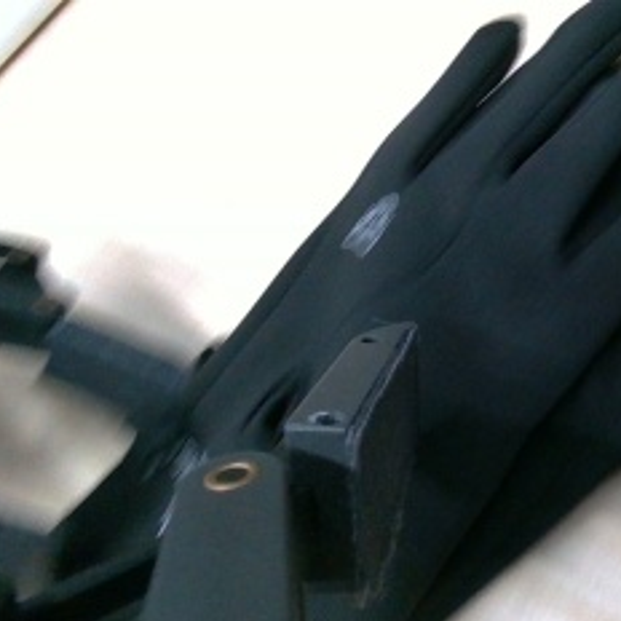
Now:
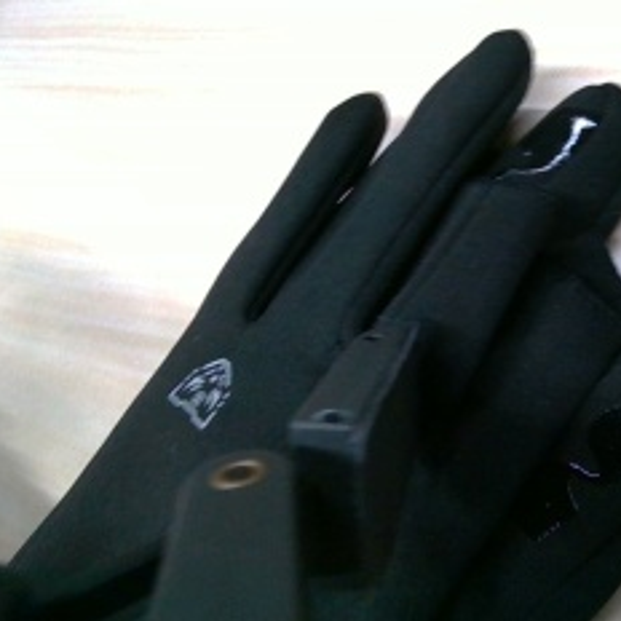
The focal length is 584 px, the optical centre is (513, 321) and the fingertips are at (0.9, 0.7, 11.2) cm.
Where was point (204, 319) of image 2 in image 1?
[374, 172]
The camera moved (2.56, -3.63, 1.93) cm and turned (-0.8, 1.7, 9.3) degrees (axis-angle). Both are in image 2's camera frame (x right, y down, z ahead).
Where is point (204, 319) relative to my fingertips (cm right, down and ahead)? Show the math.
In image 1: (374, 172)
Lens distortion: small
Corrected for the turn = (374, 172) rotated by (0.8, -1.7, -9.3) degrees = (332, 188)
Disparity in y = 188 - 319 = -131 px
Pixels from centre = 188 - 321 = -133 px
Depth = (focal length × move down - pixels from centre × move ahead) / disparity = (584 × (-3.63) - (-133) × 1.93) / (-131) = (-2119.92 - (-256.69)) / (-131) = -1863.23 / (-131) = 14.2 cm
Right of the camera = (x - centre x) × depth / focal length = (204 - 513) × 14.2 / 584 = -7.5 cm
Down from the camera = (y - centre y) × depth / focal length = (319 - 321) × 14.2 / 584 = 0.0 cm
From the fingertips = (right, down, depth) - fingertips = (-7.5, 0.0, 14.2) - (0.9, 0.7, 11.2) = (-8.4, -0.7, 3.0) cm
Between the fingers? no
